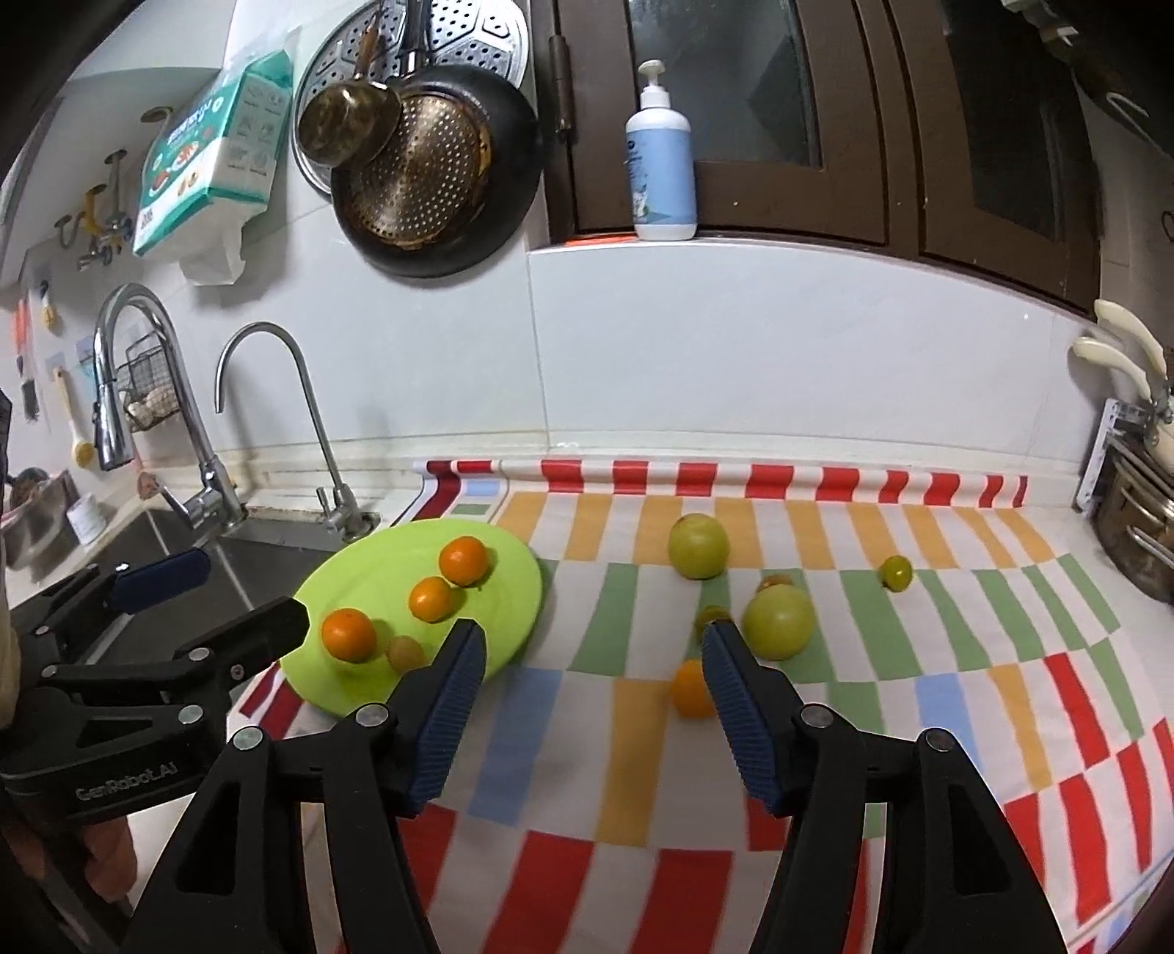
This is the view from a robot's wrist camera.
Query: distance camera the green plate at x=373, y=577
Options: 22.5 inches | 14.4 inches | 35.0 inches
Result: 14.4 inches
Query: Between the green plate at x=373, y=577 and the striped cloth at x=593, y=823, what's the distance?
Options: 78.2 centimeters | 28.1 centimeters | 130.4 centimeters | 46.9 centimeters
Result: 28.1 centimeters
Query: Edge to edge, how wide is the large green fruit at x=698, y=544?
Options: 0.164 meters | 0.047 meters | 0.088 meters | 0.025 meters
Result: 0.047 meters
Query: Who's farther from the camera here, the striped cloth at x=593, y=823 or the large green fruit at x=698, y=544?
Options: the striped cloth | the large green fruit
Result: the large green fruit
